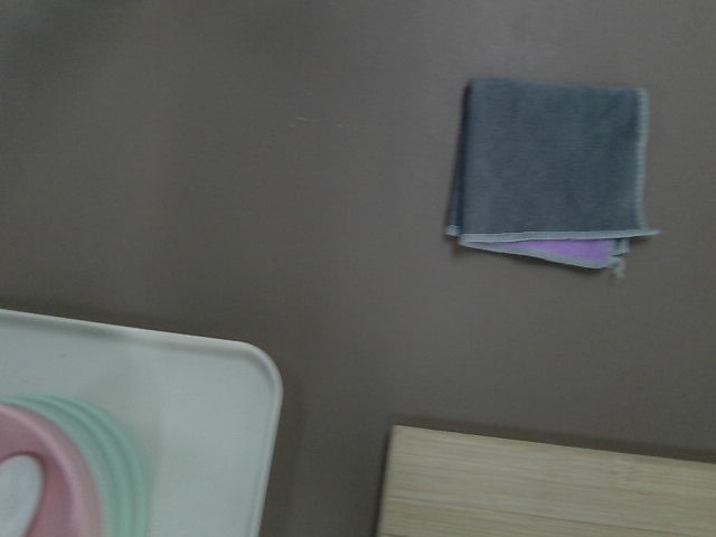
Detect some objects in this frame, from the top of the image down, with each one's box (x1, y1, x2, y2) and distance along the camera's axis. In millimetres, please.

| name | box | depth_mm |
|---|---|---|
| gray folded cloth | [446, 78, 658, 267] | 358 |
| white plastic tray | [0, 310, 282, 537] | 344 |
| pink bowl | [0, 404, 102, 537] | 244 |
| wooden board | [378, 426, 716, 537] | 327 |

